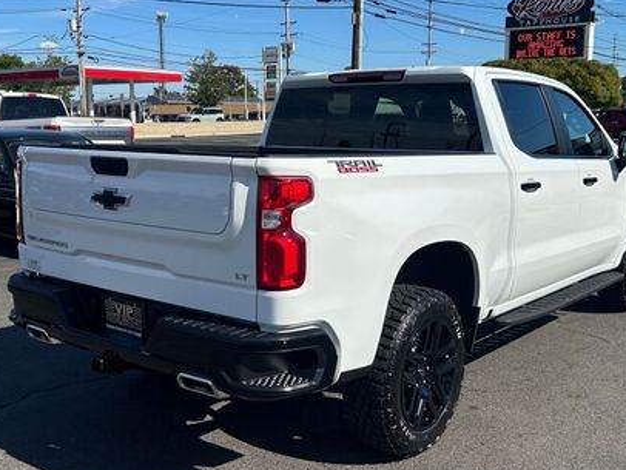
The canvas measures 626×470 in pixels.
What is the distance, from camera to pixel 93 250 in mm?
3806

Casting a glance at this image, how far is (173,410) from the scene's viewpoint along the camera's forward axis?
4.49m

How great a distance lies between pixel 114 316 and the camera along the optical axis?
3.74 m

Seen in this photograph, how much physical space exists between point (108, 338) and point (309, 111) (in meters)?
2.27

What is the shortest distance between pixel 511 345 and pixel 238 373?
3227mm

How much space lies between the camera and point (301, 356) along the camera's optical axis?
3.20 m

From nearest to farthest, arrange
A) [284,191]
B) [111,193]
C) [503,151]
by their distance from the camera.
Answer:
[284,191] → [111,193] → [503,151]

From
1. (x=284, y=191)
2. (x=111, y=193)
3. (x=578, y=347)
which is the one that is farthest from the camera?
(x=578, y=347)

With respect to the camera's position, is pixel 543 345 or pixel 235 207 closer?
pixel 235 207

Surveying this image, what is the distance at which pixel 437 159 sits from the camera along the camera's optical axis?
3855mm

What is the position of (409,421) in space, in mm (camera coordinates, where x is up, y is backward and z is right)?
(-917, -3844, 474)

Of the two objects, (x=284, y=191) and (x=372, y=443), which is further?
(x=372, y=443)

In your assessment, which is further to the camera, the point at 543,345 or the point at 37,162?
the point at 543,345

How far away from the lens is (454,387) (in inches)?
163

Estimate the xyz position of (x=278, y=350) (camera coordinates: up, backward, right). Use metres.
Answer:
(-0.46, -3.09, -0.14)

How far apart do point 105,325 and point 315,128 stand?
6.94 feet

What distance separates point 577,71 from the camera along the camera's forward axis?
34.2 meters

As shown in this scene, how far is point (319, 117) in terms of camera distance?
5.22m

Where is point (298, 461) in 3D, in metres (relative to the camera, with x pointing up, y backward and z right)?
(-1.12, -3.87, -0.07)

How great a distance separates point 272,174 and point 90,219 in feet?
3.94

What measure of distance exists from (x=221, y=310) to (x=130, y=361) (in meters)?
0.67

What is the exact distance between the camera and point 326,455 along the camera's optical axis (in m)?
3.93

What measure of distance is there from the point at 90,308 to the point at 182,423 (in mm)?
902
